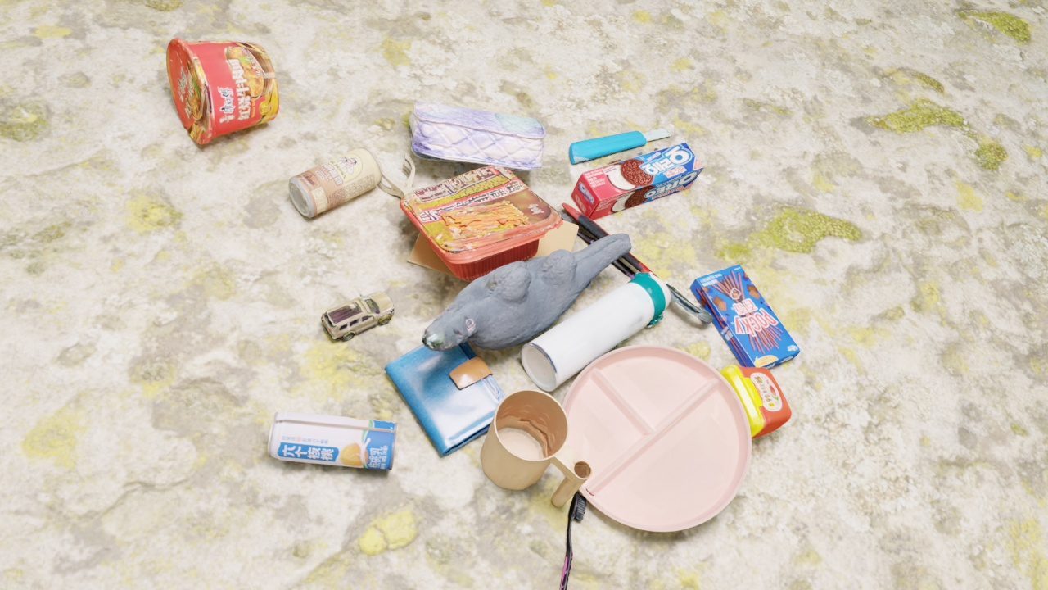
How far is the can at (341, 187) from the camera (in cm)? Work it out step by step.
Edges: (292, 202), (377, 163)
Physical size parallel to the image plane ≈ 12.7 cm
Size in pixels = √((377 - 292)² + (202 - 163)²) = 94 px
Focal length ≈ 750 px
Distance = focal length × physical size / size in pixels = 750 × 12.7 / 94 = 101.3 cm
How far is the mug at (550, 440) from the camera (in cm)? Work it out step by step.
Edges: (486, 434), (590, 472)
Physical size parallel to the image plane ≈ 12.4 cm
Size in pixels = √((590 - 486)² + (472 - 434)²) = 111 px
Distance = focal length × physical size / size in pixels = 750 × 12.4 / 111 = 83.8 cm
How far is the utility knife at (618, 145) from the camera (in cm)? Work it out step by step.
Edges: (568, 155), (666, 129)
Physical size parallel to the image plane ≈ 16.3 cm
Size in pixels = √((666 - 568)² + (155 - 129)²) = 101 px
Distance = focal length × physical size / size in pixels = 750 × 16.3 / 101 = 121.0 cm
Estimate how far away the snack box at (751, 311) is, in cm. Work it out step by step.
Edges: (713, 272), (778, 365)
Physical size parallel to the image plane ≈ 16.0 cm
Size in pixels = √((778 - 713)² + (365 - 272)²) = 113 px
Distance = focal length × physical size / size in pixels = 750 × 16.0 / 113 = 106.2 cm
